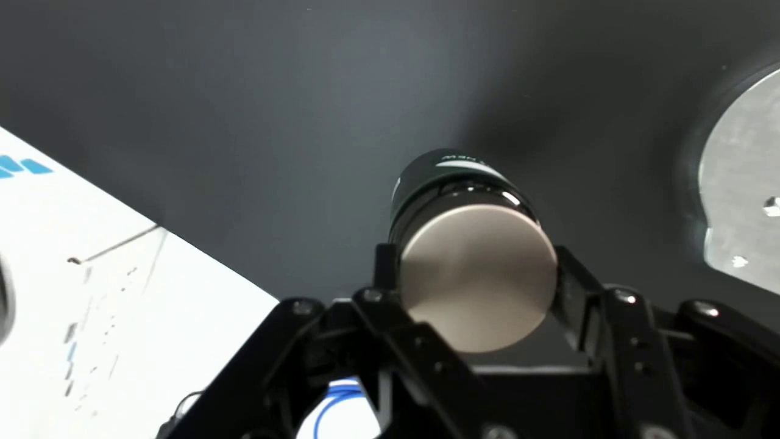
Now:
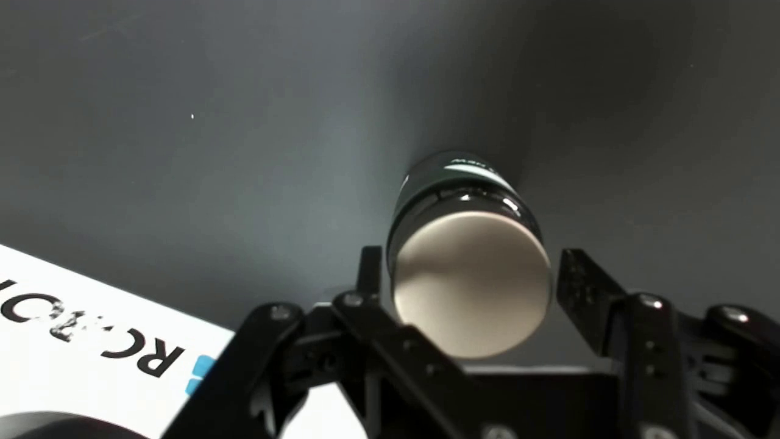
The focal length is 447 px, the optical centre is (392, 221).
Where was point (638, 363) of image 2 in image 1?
on the gripper
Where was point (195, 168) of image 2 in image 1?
[14, 30]
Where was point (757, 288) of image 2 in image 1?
[364, 178]
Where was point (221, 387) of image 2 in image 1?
on the gripper
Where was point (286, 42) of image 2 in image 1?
out of view
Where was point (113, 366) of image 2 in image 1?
out of view
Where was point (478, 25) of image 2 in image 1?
out of view
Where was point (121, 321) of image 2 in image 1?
out of view
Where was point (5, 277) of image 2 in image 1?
out of view
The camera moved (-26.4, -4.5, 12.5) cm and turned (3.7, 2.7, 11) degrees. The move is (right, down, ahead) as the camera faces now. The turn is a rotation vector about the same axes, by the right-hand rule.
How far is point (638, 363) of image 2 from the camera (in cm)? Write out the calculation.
Match in image 1: it moves with the camera, so can't triangulate
Depth ≈ 9.0 cm
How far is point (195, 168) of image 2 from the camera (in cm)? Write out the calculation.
Match in image 1: (14, 30)
Lens distortion: small
With the camera's turn undone = (14, 30) rotated by (-3.7, -2.7, -11) degrees = (-43, 134)
Shift in x = -43 − 195 = -238 px
Pixels from centre = -43 − 392 = -435 px
Depth = (focal length × move right − pixels from centre × move ahead) / shift = (447 × (-26.4) − (-435) × 12.5) / (-238) = (-11800.8 − (-5437.5)) / (-238) = -6363.3 / (-238) = 26.7 cm
